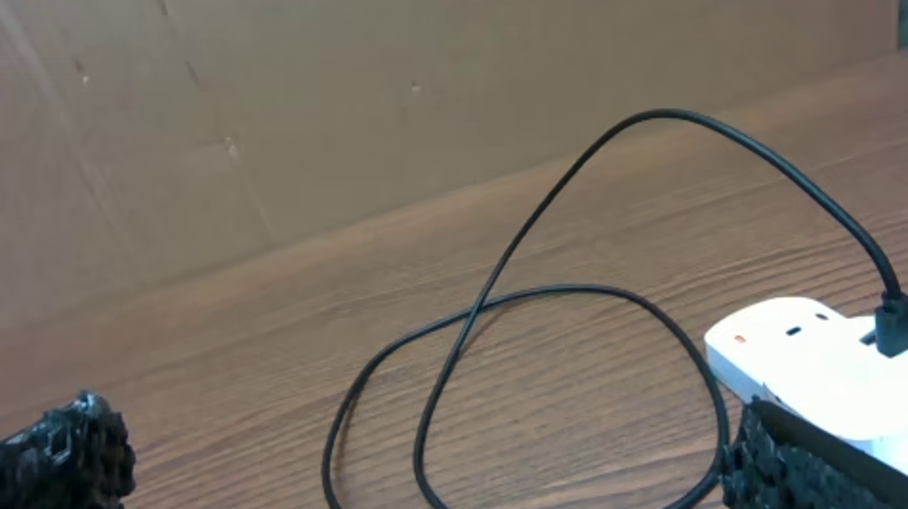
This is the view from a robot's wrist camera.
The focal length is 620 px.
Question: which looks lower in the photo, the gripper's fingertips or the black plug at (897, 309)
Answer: In the photo, the gripper's fingertips appear lower than the black plug at (897, 309).

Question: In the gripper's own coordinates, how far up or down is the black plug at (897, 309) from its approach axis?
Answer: Go 6.8 centimeters down.

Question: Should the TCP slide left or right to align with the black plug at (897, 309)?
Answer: Right!

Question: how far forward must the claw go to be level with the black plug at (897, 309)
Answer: 13.3 centimeters ahead.

